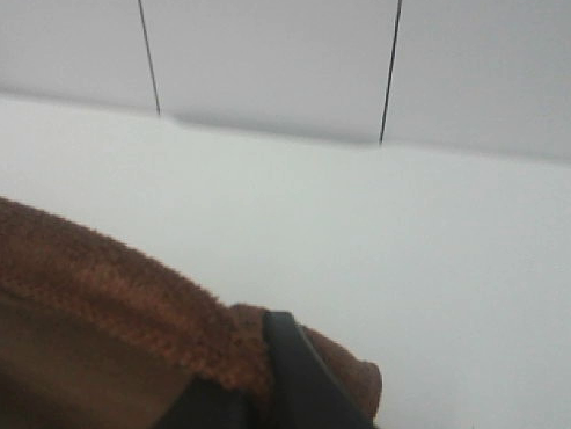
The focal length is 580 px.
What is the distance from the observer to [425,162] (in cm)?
73.2

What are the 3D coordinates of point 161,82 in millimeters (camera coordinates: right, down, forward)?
(-172, -182, 793)

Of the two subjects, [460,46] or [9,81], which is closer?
[460,46]

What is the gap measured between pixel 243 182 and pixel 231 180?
17 mm

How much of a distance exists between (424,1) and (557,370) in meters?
0.389

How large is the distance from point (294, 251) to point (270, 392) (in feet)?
1.706

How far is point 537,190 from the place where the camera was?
69.3cm

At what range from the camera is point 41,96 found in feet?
2.841

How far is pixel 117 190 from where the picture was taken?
0.686 meters

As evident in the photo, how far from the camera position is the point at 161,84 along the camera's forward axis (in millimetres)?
793

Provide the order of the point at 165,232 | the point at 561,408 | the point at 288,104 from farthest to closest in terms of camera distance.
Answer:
the point at 288,104 > the point at 165,232 > the point at 561,408

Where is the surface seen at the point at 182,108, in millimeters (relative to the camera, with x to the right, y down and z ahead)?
(-146, -150, 813)

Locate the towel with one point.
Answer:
(60, 284)

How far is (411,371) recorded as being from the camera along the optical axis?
1.647 feet

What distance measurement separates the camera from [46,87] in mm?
856

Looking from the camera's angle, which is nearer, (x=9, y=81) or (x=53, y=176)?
(x=53, y=176)

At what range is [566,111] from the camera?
680 millimetres

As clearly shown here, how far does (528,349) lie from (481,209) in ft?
0.623
